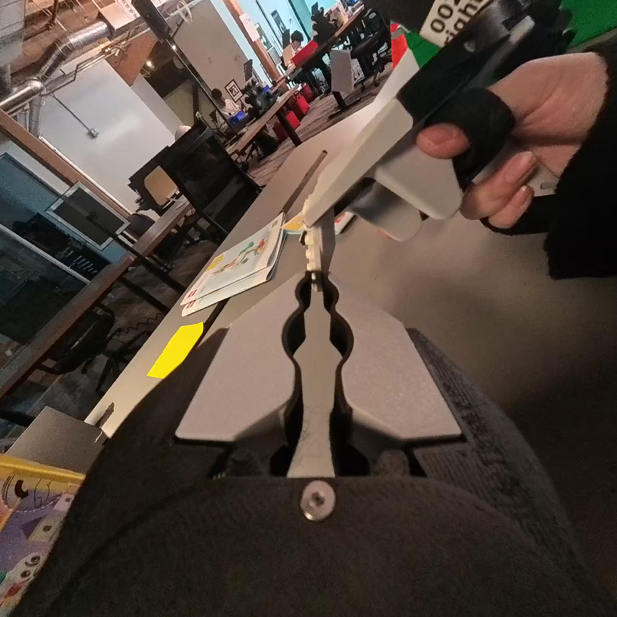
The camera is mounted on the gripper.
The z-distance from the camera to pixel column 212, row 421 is 0.07 metres.
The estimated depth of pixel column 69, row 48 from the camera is 4.22 metres.
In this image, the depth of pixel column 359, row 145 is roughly 0.13 metres.
